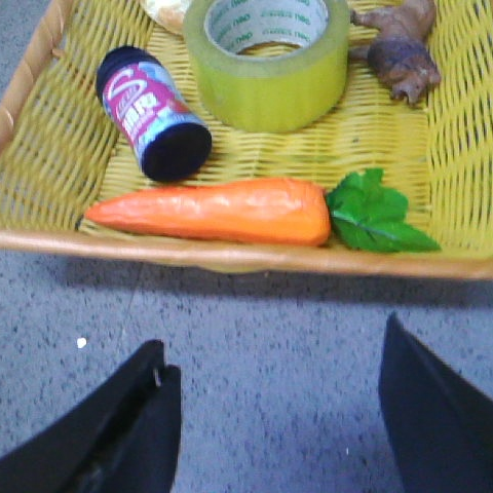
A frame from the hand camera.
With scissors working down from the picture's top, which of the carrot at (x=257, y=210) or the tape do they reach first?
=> the tape
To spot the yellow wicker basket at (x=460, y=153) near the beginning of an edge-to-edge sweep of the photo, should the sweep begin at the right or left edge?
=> right
